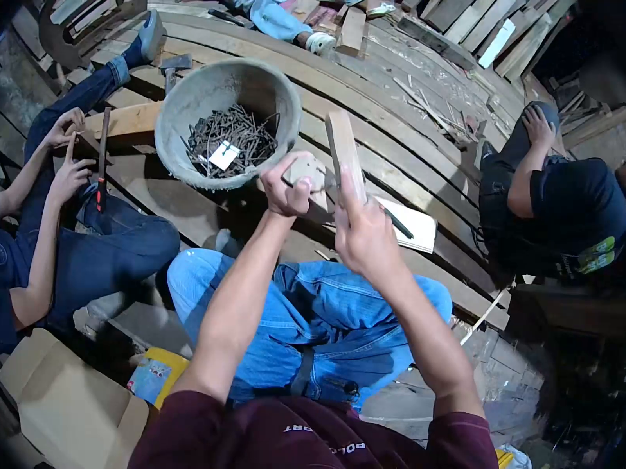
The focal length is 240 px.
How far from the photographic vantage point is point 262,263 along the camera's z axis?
1.098 feet

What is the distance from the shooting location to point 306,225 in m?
0.661

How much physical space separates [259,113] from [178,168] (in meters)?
0.265

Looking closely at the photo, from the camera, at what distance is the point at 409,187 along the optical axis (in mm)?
666

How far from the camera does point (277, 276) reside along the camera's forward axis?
0.524 meters

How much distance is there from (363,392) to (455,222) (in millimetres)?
588

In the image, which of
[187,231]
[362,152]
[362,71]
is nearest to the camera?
[187,231]

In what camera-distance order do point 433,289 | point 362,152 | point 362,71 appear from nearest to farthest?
point 433,289 → point 362,152 → point 362,71

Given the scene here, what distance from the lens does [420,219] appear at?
63.8cm

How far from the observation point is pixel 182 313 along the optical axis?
0.361m

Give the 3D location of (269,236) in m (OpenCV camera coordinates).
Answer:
(-0.063, 0.004, 0.345)

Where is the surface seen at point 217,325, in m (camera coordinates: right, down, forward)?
(-0.125, 0.119, 0.282)

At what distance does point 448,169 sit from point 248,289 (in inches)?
28.68

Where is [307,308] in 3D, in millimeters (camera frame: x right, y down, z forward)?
(-13, 168, 531)

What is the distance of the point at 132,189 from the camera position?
1.770 ft

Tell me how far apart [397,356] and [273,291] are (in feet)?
0.953

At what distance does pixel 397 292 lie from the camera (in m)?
0.284

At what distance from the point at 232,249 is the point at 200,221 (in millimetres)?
182

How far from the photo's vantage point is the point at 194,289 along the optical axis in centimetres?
35.1

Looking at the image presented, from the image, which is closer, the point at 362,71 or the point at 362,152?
the point at 362,152

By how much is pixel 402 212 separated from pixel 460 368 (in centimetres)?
44.9

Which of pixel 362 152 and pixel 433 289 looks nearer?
pixel 433 289

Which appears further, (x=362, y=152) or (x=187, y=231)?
(x=362, y=152)
